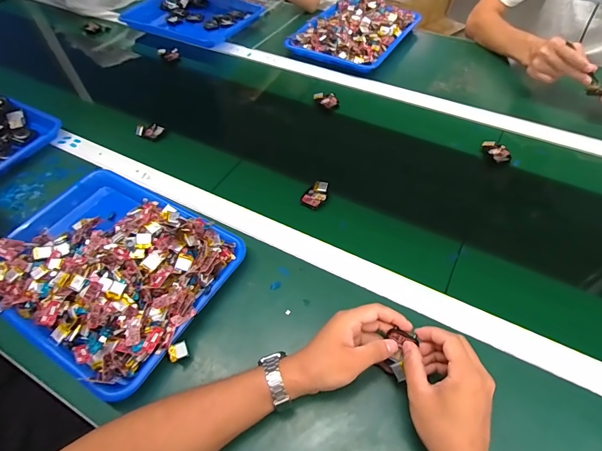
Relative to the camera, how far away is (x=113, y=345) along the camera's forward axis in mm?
432

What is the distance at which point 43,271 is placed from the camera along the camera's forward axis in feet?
1.707

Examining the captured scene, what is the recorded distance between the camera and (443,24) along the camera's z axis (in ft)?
6.896

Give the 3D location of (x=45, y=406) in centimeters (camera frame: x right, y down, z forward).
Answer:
(-45.1, 32.1, 65.0)

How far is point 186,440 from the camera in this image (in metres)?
0.345

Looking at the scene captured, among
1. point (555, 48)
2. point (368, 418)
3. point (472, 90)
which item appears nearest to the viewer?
point (368, 418)

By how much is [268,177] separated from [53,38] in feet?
3.871

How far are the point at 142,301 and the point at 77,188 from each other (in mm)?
261

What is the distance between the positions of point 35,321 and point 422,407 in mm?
483

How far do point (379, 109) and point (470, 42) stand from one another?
36.1cm

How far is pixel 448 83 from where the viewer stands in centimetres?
77.0

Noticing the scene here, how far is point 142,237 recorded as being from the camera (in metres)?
0.503

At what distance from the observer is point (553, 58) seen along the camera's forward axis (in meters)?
0.637

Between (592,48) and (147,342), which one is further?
(592,48)

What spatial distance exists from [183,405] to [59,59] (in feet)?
4.711

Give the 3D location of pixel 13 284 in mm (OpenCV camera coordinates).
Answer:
(-395, 82, 508)

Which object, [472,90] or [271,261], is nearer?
[271,261]

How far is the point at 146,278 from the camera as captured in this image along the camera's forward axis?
472mm

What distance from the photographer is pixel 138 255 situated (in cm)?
49.6

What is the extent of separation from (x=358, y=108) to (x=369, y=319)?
0.488 m

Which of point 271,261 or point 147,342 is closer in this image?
point 147,342

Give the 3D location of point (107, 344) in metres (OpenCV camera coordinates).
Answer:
(-0.227, 0.141, 0.430)

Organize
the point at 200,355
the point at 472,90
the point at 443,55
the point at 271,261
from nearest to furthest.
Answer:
the point at 200,355
the point at 271,261
the point at 472,90
the point at 443,55
